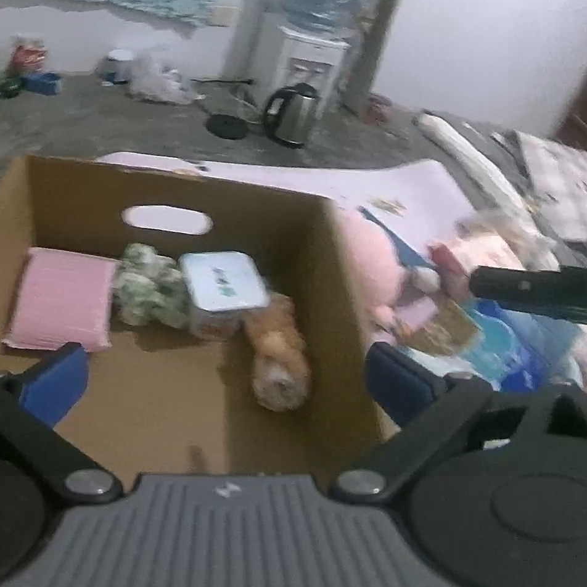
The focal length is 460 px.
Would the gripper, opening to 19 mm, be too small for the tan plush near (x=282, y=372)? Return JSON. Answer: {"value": true}
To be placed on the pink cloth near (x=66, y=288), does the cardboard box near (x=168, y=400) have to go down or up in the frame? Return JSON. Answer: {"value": "up"}
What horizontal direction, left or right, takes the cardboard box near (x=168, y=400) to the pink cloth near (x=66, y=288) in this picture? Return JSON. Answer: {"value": "left"}
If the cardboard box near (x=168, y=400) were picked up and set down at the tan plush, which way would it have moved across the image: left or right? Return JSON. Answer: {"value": "right"}
